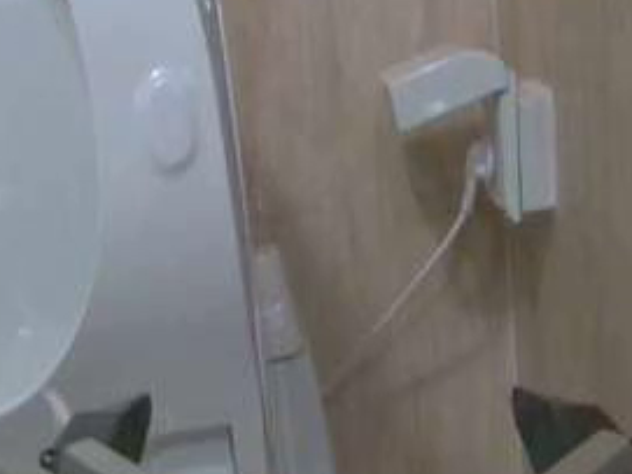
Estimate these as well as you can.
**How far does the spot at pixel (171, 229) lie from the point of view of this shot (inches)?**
17.9 in

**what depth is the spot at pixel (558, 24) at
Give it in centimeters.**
69.0 cm

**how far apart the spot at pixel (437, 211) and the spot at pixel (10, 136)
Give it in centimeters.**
46.0 cm

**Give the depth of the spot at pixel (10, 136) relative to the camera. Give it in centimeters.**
55.9 cm

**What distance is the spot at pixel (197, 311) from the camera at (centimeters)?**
45.6 cm

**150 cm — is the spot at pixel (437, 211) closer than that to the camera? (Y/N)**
Y

